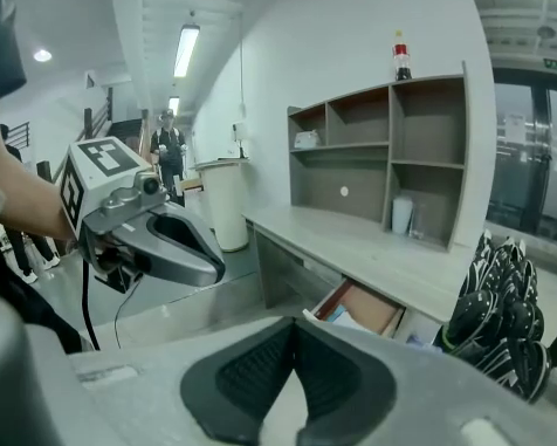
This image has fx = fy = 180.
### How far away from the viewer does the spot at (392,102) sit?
47.7 cm

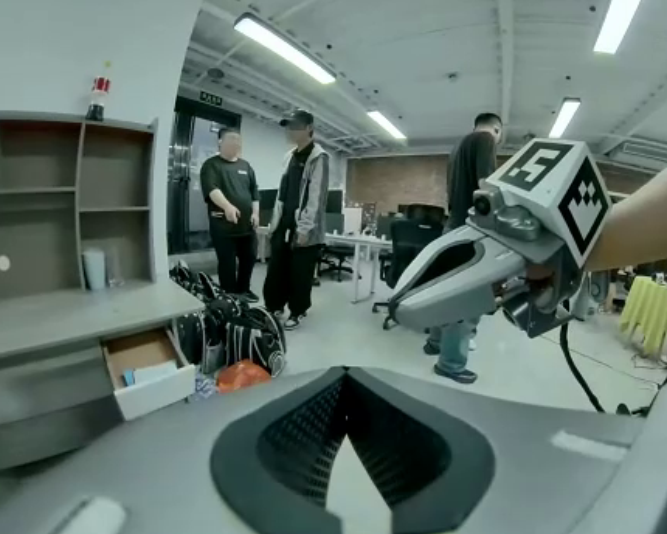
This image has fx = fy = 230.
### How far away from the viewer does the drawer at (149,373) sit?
49.9 cm

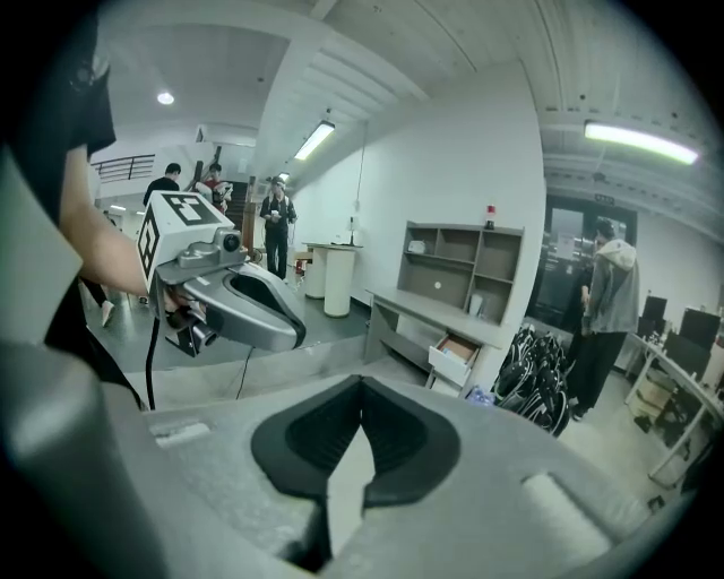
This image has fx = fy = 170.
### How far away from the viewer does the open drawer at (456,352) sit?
82.2 cm

